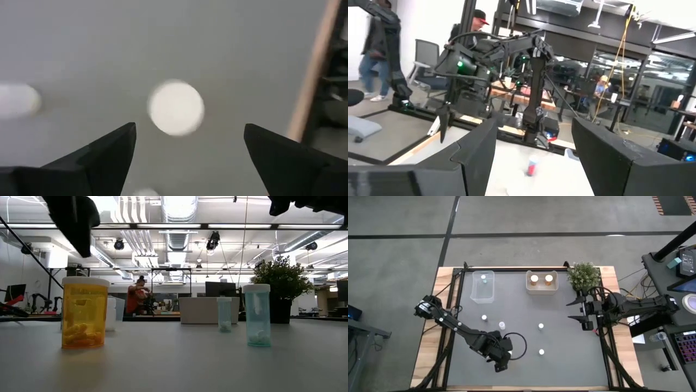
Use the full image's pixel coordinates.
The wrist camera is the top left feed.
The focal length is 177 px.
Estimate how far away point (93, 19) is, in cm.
20.0
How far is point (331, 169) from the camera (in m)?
0.06
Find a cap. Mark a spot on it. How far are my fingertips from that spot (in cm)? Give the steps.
Where the fingertips would meet: pixel (192, 130), depth ≈ 11.0 cm
Cap: pixel (176, 106), depth ≈ 15.0 cm
Forward = object depth - fingertip depth = 15.0 - 11.0 = 4.0 cm
Right of the fingertips ≈ -0.9 cm
Down from the fingertips ≈ -1.3 cm
Distance = √(forward² + right² + down²) = √(4.0² + (-0.9)² + (-1.3)²) = 4.3 cm
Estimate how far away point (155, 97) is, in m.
0.15
